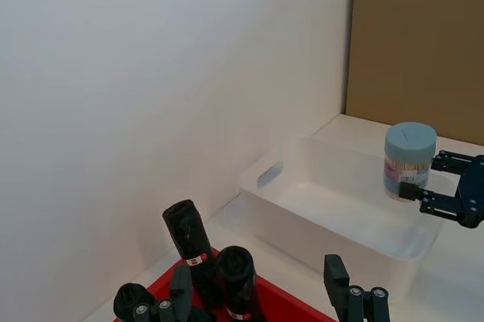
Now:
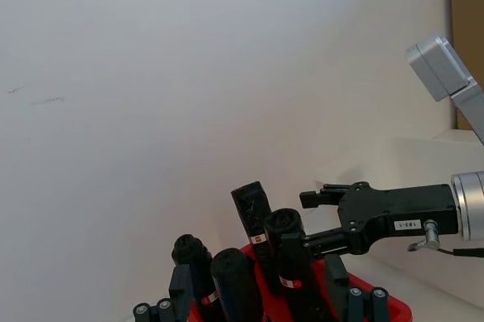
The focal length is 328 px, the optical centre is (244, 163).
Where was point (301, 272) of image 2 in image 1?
[249, 308]
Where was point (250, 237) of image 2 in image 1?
[185, 259]
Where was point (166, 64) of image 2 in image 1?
[76, 62]
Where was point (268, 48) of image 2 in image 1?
[195, 41]
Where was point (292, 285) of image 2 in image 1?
[241, 317]
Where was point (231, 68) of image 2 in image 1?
[154, 65]
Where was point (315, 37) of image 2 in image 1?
[241, 29]
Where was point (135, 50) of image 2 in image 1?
[31, 43]
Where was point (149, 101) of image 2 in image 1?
[54, 110]
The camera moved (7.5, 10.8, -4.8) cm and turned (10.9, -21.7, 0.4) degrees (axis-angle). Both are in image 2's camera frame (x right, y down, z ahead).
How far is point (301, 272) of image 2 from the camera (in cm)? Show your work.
Same point in image 1: (249, 308)
Lens distortion: small
With the camera's turn undone = (249, 308) rotated by (-10.9, 21.7, -0.4) degrees = (391, 409)
Shift in y = 409 - 272 = 137 px
Pixels from centre = 409 - 163 = 246 px
Depth = (focal length × move down - pixels from centre × move ahead) / shift = (328 × 10.8 - 246 × (-4.8)) / 137 = (3542.4 - (-1180.8)) / 137 = 4723.2 / 137 = 34.5 cm
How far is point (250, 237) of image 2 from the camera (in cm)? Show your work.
Same point in image 1: (185, 259)
Lens distortion: small
With the camera's turn undone = (185, 259) rotated by (-10.9, 21.7, -0.4) degrees = (312, 333)
Shift in y = 333 - 237 = 96 px
Pixels from centre = 333 - 163 = 170 px
Depth = (focal length × move down - pixels from centre × move ahead) / shift = (328 × 10.8 - 170 × (-4.8)) / 96 = (3542.4 - (-816)) / 96 = 4358.4 / 96 = 45.4 cm
